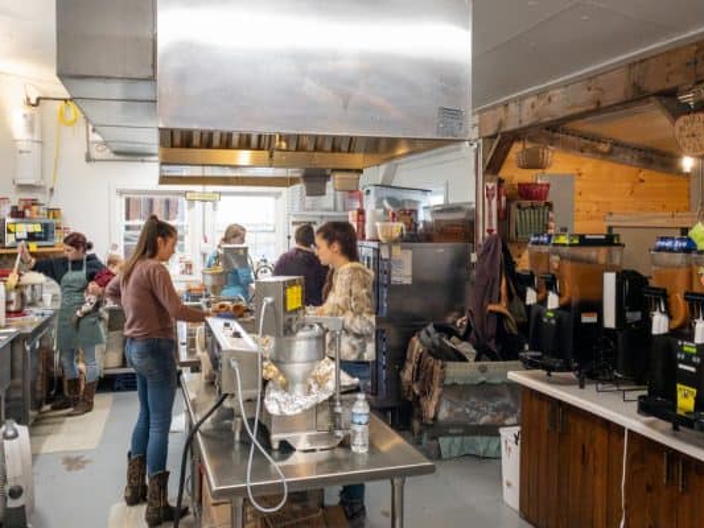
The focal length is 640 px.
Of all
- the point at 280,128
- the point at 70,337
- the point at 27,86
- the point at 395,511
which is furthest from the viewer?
the point at 27,86

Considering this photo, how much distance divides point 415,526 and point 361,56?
2.63 metres

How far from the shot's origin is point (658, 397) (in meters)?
2.37

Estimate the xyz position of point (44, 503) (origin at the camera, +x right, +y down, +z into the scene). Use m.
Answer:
(-1.81, 1.41, 3.71)

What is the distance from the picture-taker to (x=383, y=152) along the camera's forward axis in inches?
90.2

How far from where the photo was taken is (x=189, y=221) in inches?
313

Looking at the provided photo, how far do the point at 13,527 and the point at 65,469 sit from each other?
3.47ft

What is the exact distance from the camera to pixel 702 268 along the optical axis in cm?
221

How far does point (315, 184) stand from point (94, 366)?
3.75 m

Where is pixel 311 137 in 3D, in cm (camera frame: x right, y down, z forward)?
(-13, -41, 208)

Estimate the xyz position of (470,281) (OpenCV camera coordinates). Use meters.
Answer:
(0.98, 0.15, 5.25)

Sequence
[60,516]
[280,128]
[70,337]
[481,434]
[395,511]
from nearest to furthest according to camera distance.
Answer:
[280,128] → [395,511] → [60,516] → [481,434] → [70,337]

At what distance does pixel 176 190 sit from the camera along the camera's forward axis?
7869 mm

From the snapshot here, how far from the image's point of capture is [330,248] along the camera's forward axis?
146 inches

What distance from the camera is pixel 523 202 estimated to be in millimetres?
5419

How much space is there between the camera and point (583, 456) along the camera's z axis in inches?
119

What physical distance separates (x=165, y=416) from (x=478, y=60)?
3.02m

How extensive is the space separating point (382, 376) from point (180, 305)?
218cm

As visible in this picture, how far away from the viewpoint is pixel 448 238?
5551mm

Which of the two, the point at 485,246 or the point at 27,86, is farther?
the point at 27,86

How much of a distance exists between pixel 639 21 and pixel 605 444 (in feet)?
7.37

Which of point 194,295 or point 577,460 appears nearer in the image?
point 577,460
